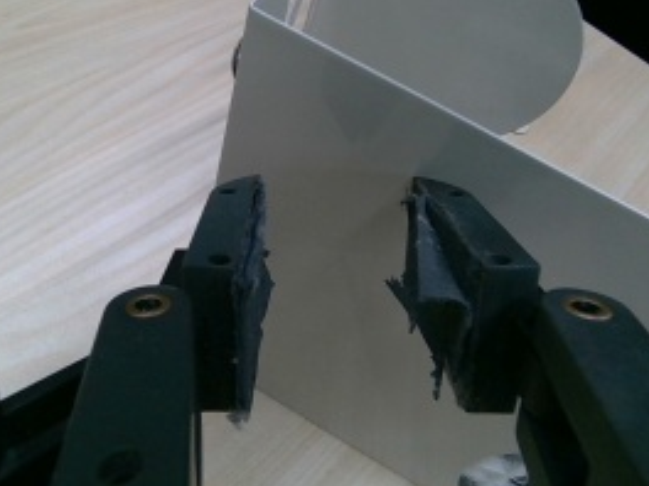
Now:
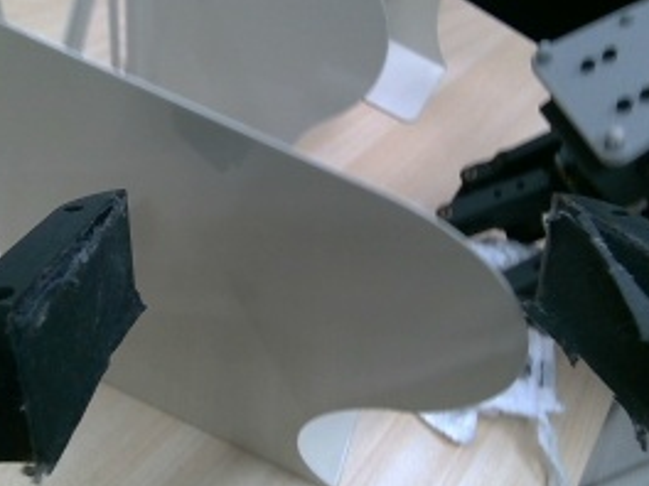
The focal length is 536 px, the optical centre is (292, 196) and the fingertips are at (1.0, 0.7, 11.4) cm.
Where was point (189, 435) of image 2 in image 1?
[331, 443]
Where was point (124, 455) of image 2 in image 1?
[276, 455]
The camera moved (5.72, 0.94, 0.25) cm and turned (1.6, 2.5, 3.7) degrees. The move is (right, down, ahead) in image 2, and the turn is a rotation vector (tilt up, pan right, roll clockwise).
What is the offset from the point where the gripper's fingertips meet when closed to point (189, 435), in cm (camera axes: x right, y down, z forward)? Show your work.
Match in image 1: (331, 443)
Lens distortion: small
Corrected for the turn = (331, 443) rotated by (-1.6, -2.5, -3.7) degrees = (324, 458)
Disparity in x = 324 − 189 = 135 px
Pixels from centre = 324 − 292 = 32 px
Depth = (focal length × move right − pixels from centre × move ahead) / disparity = (536 × 5.72 − 32 × 0.25) / 135 = (3065.92 − 8) / 135 = 3057.92 / 135 = 22.7 cm
Right of the camera = (x − centre x) × depth / focal length = (189 − 292) × 22.7 / 536 = -4.4 cm
Down from the camera = (y − centre y) × depth / focal length = (435 − 196) × 22.7 / 536 = 10.1 cm
From the fingertips = (right, down, depth) − fingertips = (-4.4, 10.1, 22.7) − (1.0, 0.7, 11.4) = (-5.4, 9.4, 11.3) cm
Between the fingers? no
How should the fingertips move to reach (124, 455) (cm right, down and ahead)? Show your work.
Match in image 1: (276, 455)
Lens distortion: small
Corrected for the turn = (276, 455) rotated by (-1.6, -2.5, -3.7) degrees = (270, 475)
Disparity in x = 270 − 124 = 146 px
Pixels from centre = 270 − 292 = -22 px
Depth = (focal length × move right − pixels from centre × move ahead) / disparity = (536 × 5.72 − (-22) × 0.25) / 146 = (3065.92 − (-5.5)) / 146 = 3071.42 / 146 = 21.0 cm
Right of the camera = (x − centre x) × depth / focal length = (124 − 292) × 21.0 / 536 = -6.6 cm
Down from the camera = (y − centre y) × depth / focal length = (455 − 196) × 21.0 / 536 = 10.1 cm
From the fingertips = (right, down, depth) − fingertips = (-6.6, 10.1, 21.0) − (1.0, 0.7, 11.4) = (-7.6, 9.4, 9.6) cm
Between the fingers? no
